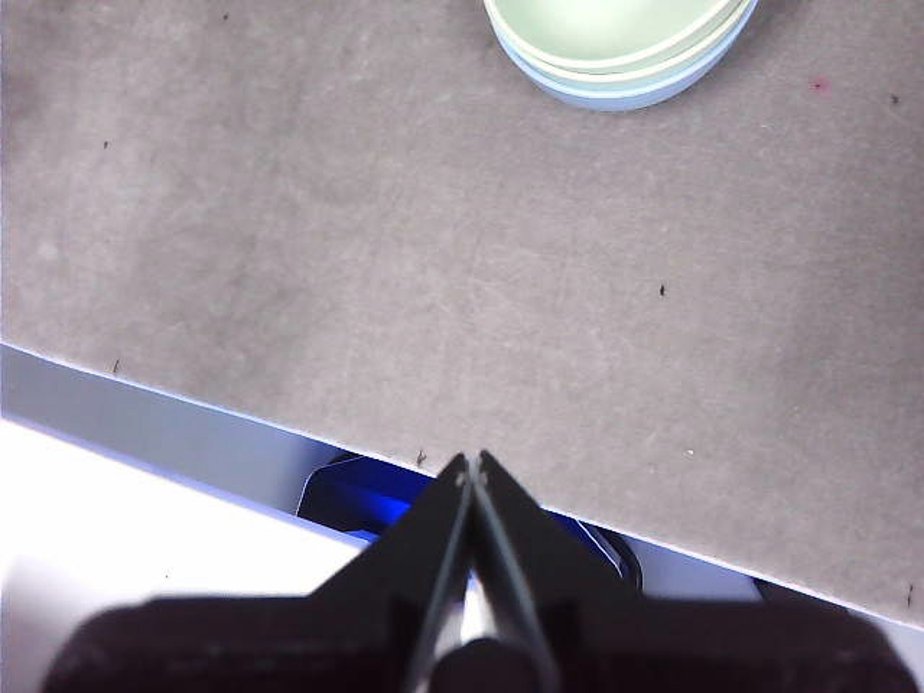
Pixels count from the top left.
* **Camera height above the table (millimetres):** 360
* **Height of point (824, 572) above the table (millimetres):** 0
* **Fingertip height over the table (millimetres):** 229
